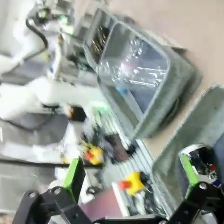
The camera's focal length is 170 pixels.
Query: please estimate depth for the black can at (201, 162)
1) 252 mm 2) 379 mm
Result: 1
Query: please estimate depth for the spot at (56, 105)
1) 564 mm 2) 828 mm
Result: 2
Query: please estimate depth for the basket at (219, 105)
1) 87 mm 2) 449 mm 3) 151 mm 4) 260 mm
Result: 4
